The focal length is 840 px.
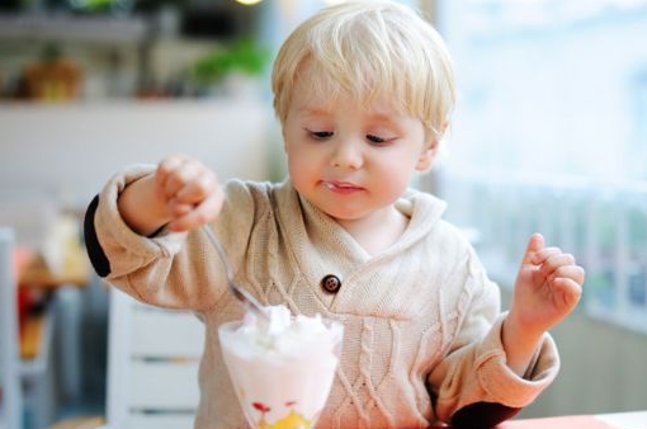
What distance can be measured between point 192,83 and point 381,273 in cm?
531

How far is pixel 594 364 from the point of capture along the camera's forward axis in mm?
2331

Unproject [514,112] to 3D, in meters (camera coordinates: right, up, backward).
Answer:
(0.79, 0.42, -3.48)

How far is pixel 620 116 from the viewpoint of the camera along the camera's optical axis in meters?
2.98

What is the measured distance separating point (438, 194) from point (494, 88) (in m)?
0.77

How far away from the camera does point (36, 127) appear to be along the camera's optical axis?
5.32 m

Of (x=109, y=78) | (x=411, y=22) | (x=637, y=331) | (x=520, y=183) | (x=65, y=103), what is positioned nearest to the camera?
(x=411, y=22)

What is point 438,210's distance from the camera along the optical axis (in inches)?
41.3

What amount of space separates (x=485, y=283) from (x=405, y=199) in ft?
0.48

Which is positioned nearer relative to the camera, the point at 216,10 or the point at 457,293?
the point at 457,293

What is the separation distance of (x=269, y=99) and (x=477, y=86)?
2.58 m

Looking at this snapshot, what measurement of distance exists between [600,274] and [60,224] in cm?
218

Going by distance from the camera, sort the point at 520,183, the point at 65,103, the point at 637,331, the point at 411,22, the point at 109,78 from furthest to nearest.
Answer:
the point at 109,78
the point at 65,103
the point at 520,183
the point at 637,331
the point at 411,22

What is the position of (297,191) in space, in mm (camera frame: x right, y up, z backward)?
(-31, 28, -1001)

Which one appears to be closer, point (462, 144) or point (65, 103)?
point (462, 144)

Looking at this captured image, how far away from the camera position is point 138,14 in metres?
6.20

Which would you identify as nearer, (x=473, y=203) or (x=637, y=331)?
(x=637, y=331)

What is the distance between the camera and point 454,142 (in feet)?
10.2

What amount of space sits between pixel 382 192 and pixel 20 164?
481 cm

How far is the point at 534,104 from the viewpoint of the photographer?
11.1 feet

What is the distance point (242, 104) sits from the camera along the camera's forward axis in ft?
18.6

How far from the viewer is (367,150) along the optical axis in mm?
911

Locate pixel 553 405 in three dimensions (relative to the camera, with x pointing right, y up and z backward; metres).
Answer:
(0.70, -0.58, -2.53)
